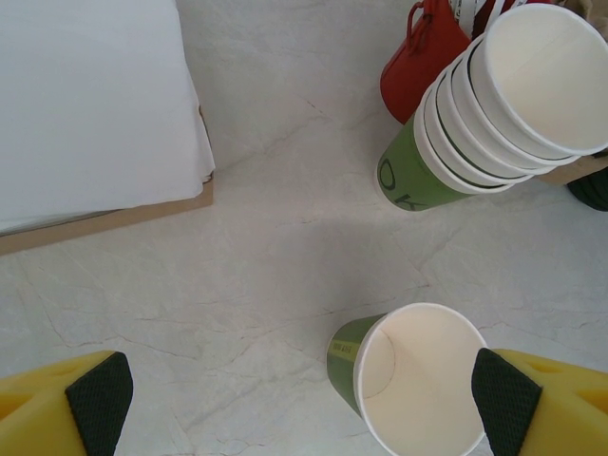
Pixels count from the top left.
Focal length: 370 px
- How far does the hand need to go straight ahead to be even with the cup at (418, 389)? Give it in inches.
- Projected onto the approach axis, the distance from the fingertips to the cup at (418, 389) comes to 4.9 in.
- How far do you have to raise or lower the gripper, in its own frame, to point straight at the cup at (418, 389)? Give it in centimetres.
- The up/down move of the end effector in its own frame that lines it up with the cup at (418, 389) is 15.2 cm down.
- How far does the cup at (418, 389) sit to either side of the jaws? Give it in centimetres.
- The off-center distance of the cup at (418, 389) from the gripper centerline is 8.7 cm right.
